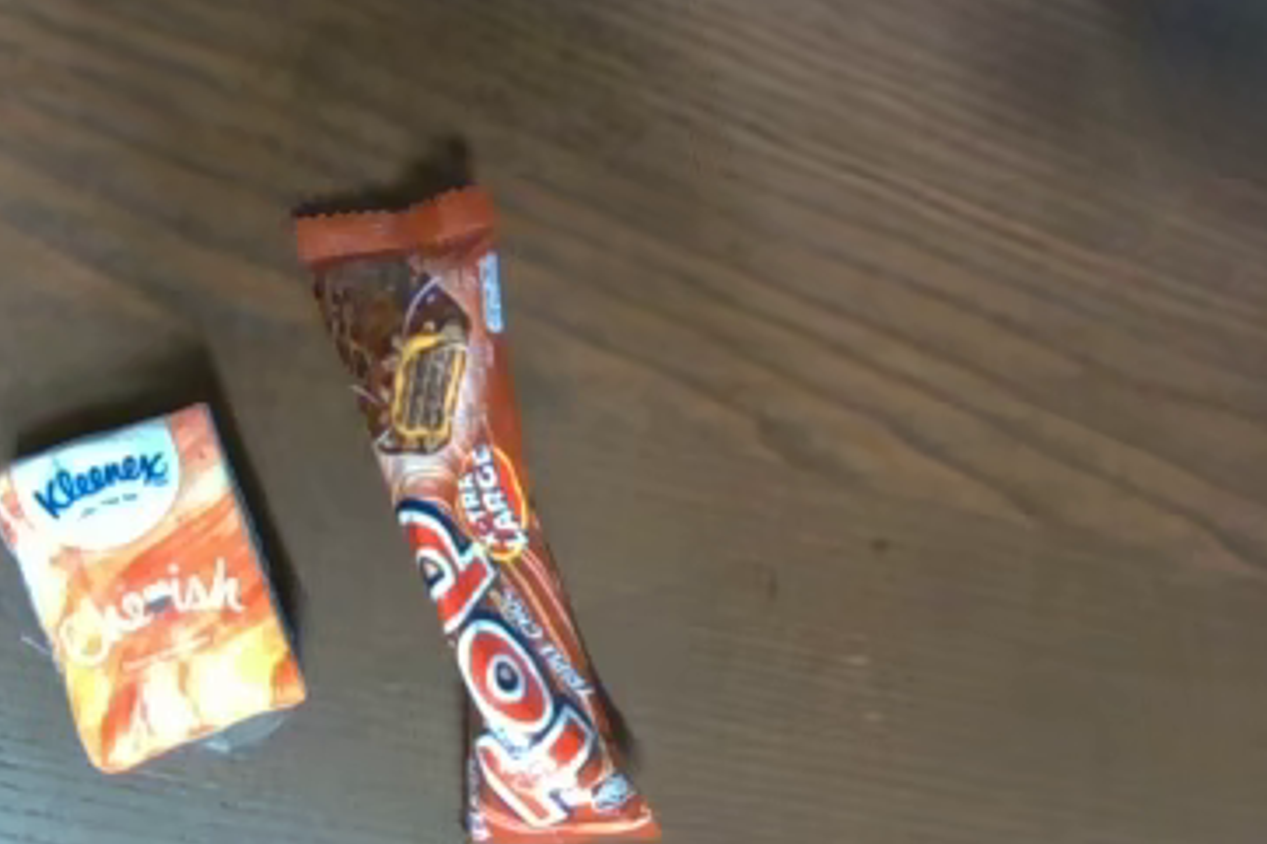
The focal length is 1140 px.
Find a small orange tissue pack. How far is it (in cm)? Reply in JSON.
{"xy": [120, 513], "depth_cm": 25.6}
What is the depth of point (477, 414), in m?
0.282
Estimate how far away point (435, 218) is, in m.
0.278
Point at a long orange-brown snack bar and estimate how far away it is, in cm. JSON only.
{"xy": [400, 264], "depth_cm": 27.8}
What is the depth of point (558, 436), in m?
0.316
